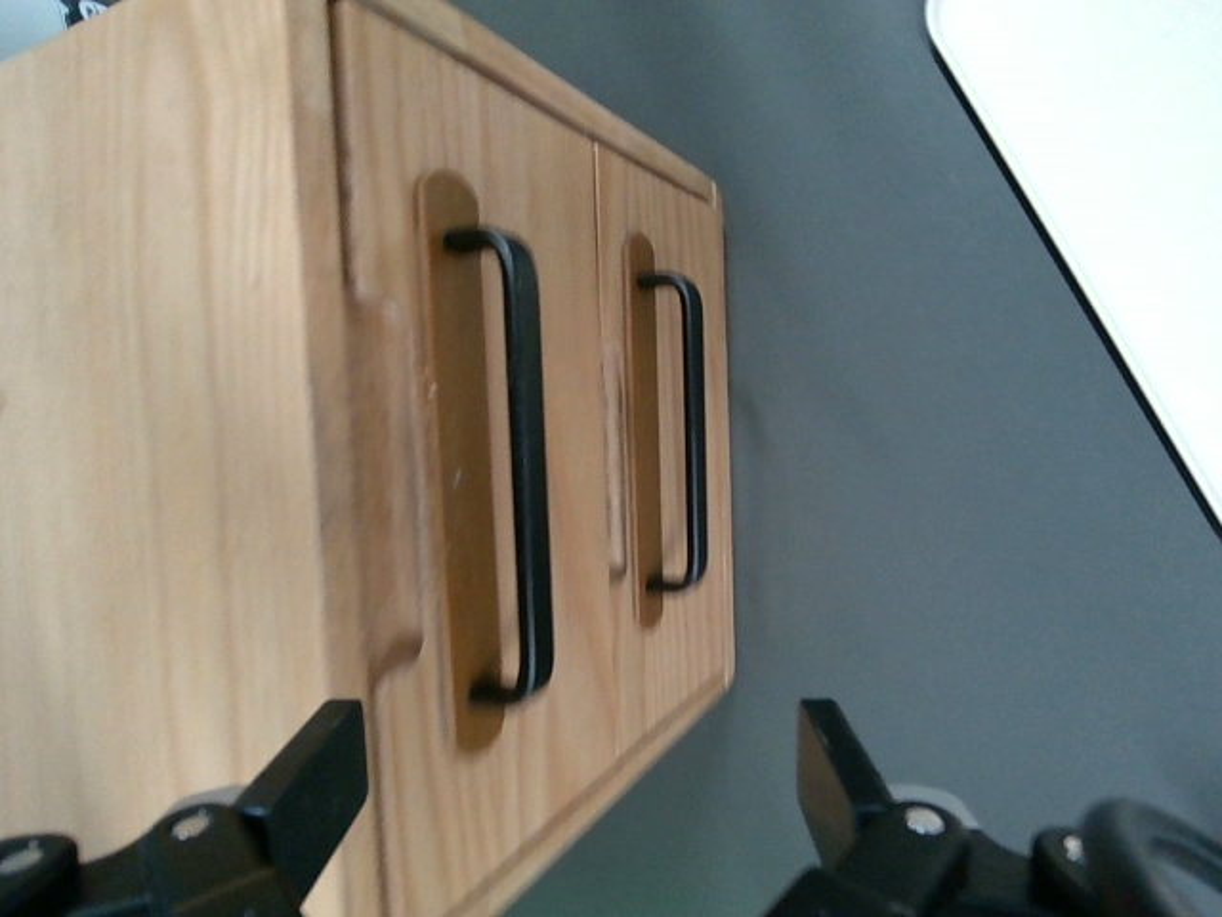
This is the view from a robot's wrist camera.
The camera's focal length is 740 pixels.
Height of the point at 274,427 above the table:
319 millimetres
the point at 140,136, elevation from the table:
318 millimetres
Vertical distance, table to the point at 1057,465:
0 millimetres
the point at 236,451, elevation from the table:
319 millimetres
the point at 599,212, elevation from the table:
155 millimetres
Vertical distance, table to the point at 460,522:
263 millimetres
